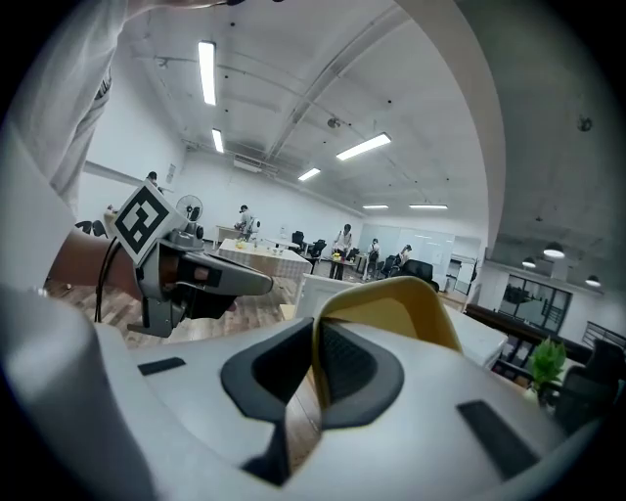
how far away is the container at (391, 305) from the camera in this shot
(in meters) Close to 0.130 meters.
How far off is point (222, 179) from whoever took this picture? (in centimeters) Roughly 415.6 centimeters.
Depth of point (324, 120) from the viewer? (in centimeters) Point (324, 120) sits about 253.6 centimeters away.
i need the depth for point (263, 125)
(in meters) It's 2.779 meters away.
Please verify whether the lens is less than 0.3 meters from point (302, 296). Nope
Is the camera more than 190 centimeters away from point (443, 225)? Yep
